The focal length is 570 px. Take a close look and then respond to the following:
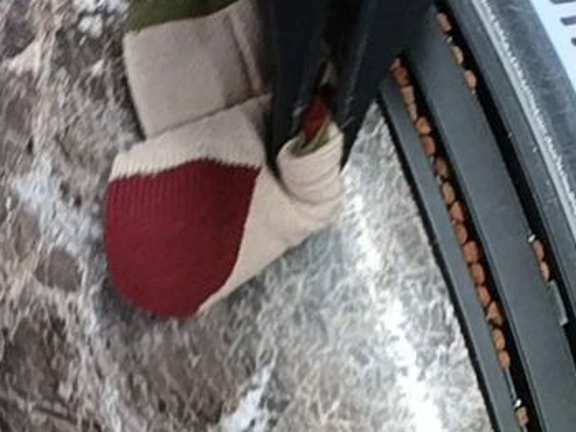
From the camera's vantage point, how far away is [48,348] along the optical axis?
0.178 meters

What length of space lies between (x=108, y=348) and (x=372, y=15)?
0.438ft

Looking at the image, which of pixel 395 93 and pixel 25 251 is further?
pixel 395 93

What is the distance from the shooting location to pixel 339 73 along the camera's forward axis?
0.156m

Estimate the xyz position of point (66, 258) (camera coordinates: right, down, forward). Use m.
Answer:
(-0.076, 0.015, 0.185)

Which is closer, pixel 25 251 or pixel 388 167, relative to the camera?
pixel 25 251

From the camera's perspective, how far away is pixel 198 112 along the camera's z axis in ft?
0.602

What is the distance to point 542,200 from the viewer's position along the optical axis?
0.685ft

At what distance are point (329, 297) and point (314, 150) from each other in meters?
0.056

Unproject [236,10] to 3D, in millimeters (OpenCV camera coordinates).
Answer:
(-17, -68, 179)

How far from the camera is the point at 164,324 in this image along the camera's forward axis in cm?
18.5

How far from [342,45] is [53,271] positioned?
0.397 feet

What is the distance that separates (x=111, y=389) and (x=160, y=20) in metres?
0.125

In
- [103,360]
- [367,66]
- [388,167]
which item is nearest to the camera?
[367,66]

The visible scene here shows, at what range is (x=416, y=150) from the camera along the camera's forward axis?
8.20 inches

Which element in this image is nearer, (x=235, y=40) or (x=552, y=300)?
(x=235, y=40)

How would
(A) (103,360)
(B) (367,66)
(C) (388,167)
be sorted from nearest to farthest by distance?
(B) (367,66) < (A) (103,360) < (C) (388,167)

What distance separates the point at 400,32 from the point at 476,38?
0.091 m

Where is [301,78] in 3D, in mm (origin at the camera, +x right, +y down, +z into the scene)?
(4, -38, 154)

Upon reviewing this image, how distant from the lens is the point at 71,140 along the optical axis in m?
0.194

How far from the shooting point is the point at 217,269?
16.2 centimetres

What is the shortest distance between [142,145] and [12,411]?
102 millimetres

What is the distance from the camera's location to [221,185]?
165mm
